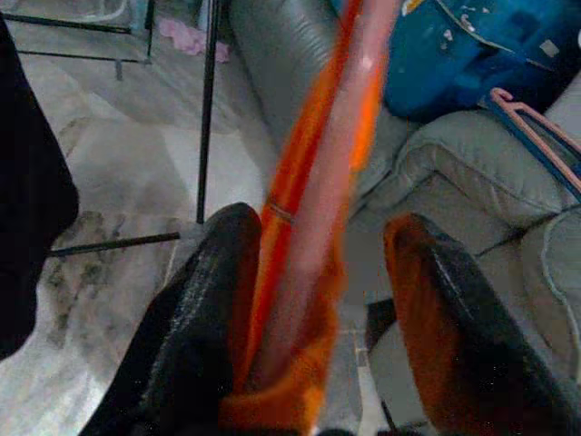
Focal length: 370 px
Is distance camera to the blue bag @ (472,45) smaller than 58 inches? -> yes
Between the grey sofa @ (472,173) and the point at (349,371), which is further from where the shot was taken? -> the point at (349,371)
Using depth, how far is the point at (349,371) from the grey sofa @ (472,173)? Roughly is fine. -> 21 inches
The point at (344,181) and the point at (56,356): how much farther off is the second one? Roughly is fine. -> 22 inches
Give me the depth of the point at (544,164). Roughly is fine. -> 21 inches
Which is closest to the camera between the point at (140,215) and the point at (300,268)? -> the point at (300,268)
